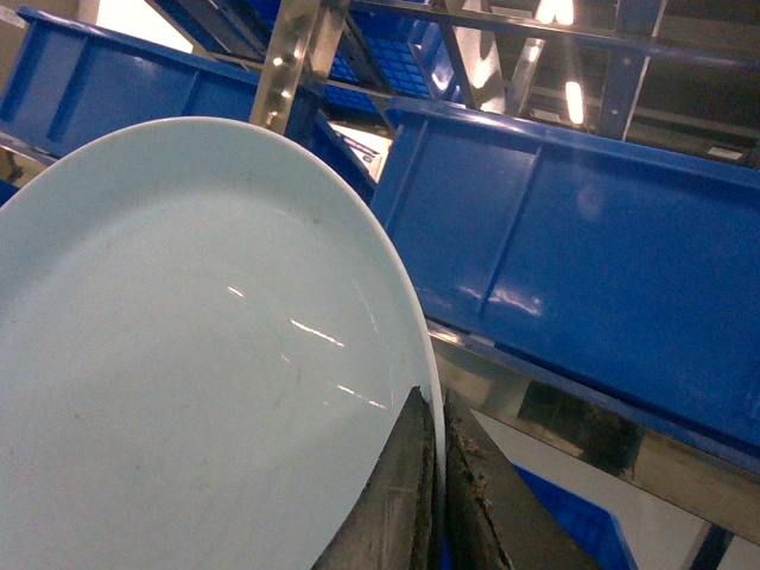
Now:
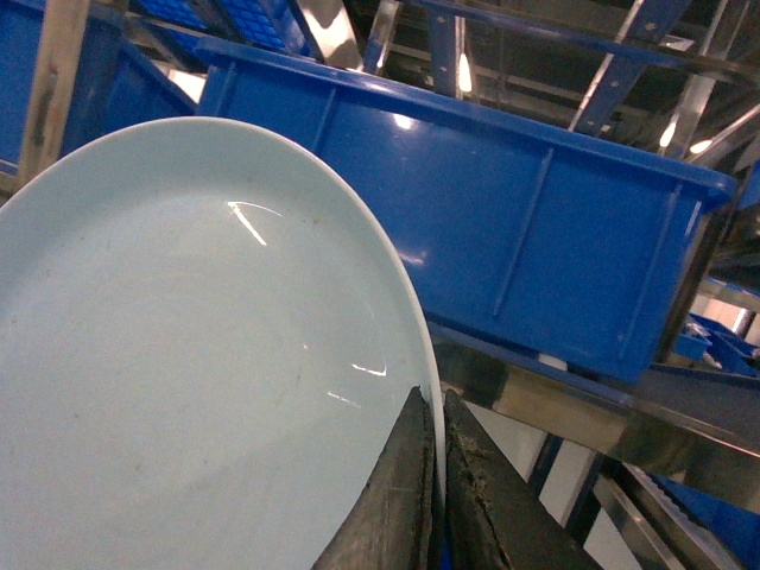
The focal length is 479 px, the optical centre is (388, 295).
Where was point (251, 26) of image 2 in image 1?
[398, 76]
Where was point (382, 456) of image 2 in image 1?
on the gripper
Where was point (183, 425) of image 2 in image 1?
moved
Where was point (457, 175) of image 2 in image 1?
[692, 243]
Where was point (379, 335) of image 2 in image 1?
moved
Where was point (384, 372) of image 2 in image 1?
moved
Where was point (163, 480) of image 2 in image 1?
moved
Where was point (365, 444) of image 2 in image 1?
moved
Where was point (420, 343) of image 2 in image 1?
moved
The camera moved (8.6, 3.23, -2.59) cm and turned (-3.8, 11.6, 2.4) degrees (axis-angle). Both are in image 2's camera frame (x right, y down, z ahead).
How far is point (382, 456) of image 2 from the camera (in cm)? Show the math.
Same point in image 1: it moves with the camera, so can't triangulate
Depth by eye ≈ 7.7 cm
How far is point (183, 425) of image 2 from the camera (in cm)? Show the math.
Same point in image 1: it moved, so can't triangulate
Depth by eye ≈ 12.6 cm
